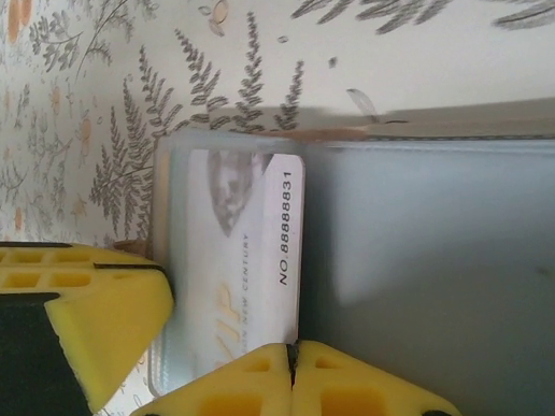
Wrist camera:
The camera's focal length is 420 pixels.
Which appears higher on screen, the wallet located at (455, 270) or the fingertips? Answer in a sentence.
In the picture, the wallet located at (455, 270) appears higher than the fingertips.
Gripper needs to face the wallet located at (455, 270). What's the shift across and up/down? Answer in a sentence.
Centering the claw on the wallet located at (455, 270) means moving it 30 mm right and 29 mm up.
